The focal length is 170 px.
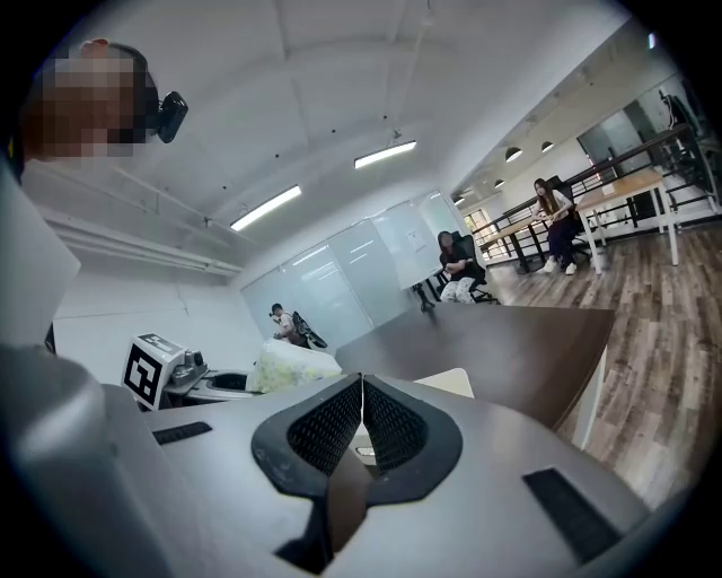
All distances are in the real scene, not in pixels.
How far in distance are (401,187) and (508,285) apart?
116.33 inches

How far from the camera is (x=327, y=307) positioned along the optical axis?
10.822 ft

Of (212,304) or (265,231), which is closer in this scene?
(212,304)

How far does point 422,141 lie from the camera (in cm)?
297.0

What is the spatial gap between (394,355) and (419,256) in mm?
3085

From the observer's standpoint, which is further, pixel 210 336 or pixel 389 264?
pixel 389 264

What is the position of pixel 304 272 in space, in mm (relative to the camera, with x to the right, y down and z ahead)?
(-1184, -345, 3279)

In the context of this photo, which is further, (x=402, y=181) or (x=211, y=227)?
(x=402, y=181)

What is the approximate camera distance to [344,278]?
10.940 ft

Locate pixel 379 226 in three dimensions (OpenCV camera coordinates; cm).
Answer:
(34.0, -133.1, 342.7)

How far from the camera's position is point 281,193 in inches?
81.11

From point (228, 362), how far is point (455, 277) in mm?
3663

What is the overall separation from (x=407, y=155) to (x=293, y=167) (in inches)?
99.90

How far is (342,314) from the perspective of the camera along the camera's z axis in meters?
3.318

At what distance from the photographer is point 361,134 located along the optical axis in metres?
2.497

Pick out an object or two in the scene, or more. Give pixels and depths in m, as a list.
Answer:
- packet (296, 367): 0.166 m
- container (450, 383): 0.265 m

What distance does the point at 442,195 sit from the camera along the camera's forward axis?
356.3cm

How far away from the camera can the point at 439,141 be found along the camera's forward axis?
2867 millimetres
